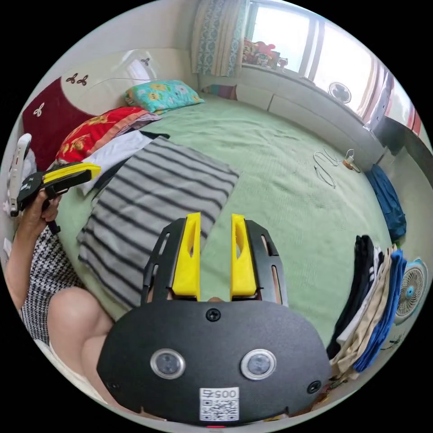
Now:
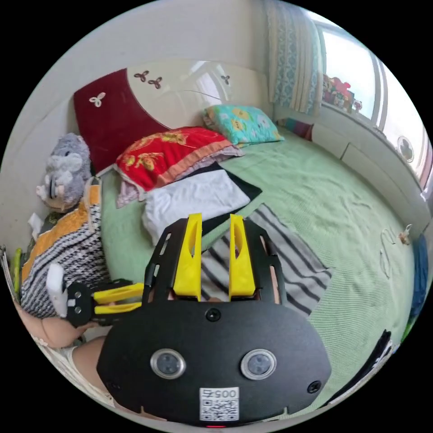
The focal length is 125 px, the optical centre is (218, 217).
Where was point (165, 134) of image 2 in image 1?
[91, 119]
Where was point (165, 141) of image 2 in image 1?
[91, 124]
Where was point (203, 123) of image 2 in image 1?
[126, 103]
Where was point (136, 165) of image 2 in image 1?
[70, 149]
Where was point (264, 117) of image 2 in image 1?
[182, 86]
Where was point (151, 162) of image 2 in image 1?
[81, 143]
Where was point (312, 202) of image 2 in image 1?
[218, 134]
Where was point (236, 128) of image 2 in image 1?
[152, 99]
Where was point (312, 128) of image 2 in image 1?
[236, 89]
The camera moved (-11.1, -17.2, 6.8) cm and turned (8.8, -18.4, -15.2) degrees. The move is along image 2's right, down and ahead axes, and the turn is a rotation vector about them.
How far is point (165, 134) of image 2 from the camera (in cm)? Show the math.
Same point in image 1: (91, 119)
Lens distortion: too large to triangulate
Estimated depth ≈ 44.4 cm
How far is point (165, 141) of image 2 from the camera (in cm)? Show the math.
Same point in image 1: (91, 124)
Lens distortion: too large to triangulate
Estimated depth ≈ 42.6 cm
